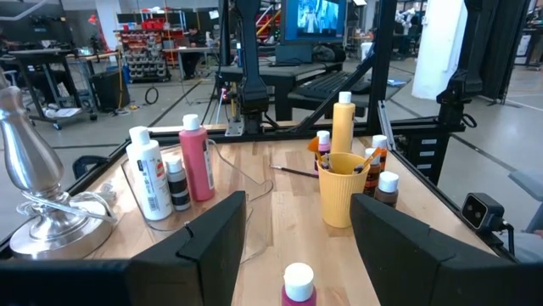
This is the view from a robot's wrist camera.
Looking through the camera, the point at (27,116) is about 385 mm away.
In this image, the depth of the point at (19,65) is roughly 3349 mm.
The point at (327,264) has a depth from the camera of 402 mm.
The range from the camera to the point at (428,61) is 3620 mm.
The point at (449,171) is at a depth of 2226 mm.
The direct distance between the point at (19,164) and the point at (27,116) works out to 68 mm.
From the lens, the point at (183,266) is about 53 mm away.
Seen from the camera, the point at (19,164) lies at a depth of 379 mm.
